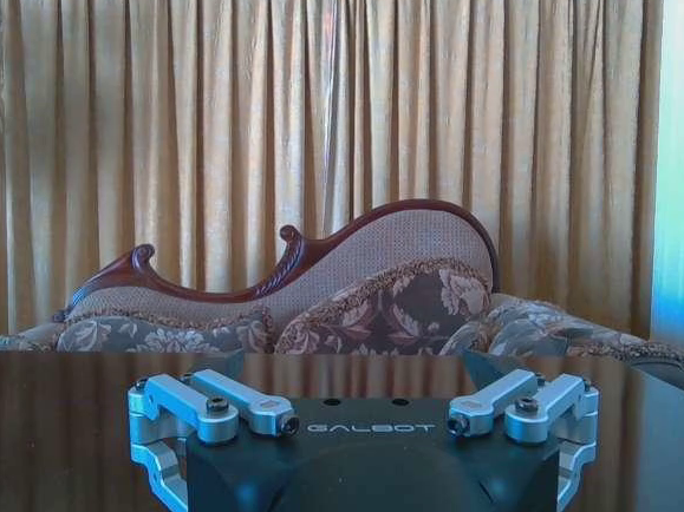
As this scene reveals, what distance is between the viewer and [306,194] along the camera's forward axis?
89.67 inches

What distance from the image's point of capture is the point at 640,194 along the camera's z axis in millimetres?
2331

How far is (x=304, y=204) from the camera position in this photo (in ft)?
7.46

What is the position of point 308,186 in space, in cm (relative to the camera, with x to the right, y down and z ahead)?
(-16.3, -34.2, 227.8)

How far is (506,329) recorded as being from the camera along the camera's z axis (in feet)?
3.81

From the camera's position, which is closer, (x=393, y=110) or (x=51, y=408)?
(x=51, y=408)

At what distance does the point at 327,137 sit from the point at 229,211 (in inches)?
23.92

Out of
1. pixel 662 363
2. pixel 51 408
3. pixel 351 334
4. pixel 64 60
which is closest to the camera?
pixel 51 408

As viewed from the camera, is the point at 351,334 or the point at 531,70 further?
the point at 531,70

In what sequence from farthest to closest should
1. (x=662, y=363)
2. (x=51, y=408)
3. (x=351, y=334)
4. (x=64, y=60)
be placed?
1. (x=64, y=60)
2. (x=351, y=334)
3. (x=662, y=363)
4. (x=51, y=408)

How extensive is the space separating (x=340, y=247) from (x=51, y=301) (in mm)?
1579

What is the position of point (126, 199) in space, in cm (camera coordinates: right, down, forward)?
(-107.4, -28.1, 227.9)

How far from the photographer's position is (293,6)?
2.23 meters

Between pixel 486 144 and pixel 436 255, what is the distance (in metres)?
0.93

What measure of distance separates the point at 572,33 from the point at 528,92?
37.2 centimetres

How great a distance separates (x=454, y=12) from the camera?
2.30m

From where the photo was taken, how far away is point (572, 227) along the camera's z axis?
7.758 feet

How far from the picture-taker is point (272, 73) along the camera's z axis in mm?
2249

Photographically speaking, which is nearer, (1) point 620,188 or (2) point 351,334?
(2) point 351,334

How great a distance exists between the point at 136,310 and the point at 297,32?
1516 millimetres

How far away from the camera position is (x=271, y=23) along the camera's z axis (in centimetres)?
223.6

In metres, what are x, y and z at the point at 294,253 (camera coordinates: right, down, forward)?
(-0.184, -0.012, 1.800)

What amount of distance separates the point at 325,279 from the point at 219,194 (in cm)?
85.4
